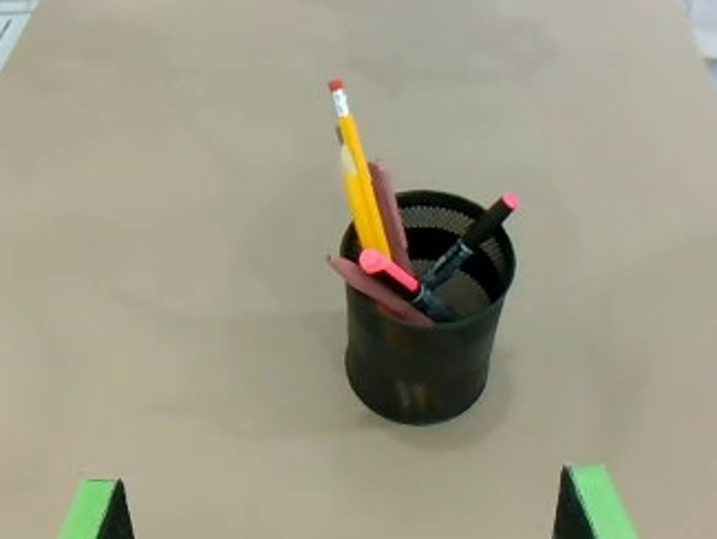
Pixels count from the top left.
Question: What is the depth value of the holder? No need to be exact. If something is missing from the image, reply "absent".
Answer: 37 centimetres

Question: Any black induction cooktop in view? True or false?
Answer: false

